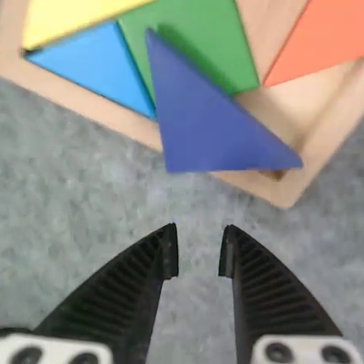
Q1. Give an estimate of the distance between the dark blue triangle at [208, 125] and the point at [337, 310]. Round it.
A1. about 13 cm

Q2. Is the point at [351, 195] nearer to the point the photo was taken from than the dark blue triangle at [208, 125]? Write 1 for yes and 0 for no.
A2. 0

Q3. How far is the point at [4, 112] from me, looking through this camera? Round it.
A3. about 14 cm

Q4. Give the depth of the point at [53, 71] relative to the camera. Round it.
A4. about 12 cm

